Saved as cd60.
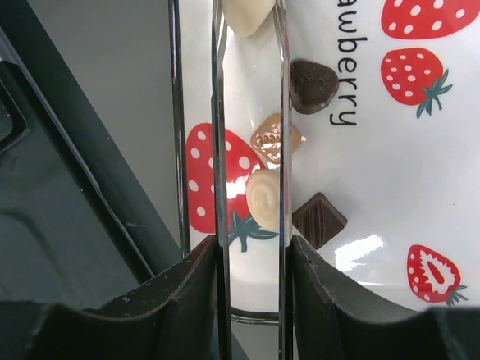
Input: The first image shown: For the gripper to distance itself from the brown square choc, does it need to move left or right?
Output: left
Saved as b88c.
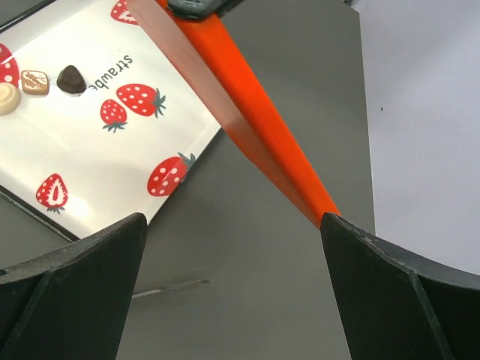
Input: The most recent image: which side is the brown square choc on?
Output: left
